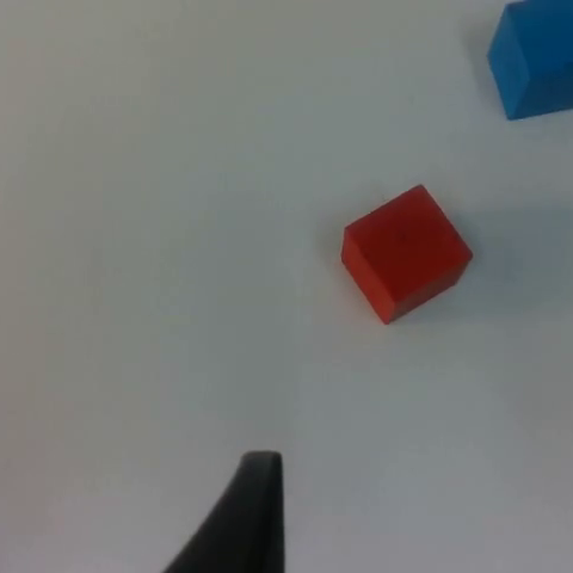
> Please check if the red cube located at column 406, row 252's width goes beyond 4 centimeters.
Yes.
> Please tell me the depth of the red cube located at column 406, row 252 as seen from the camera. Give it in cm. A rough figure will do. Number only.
38
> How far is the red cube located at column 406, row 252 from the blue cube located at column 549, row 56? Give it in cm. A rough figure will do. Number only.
14
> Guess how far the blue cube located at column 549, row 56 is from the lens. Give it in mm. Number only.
416
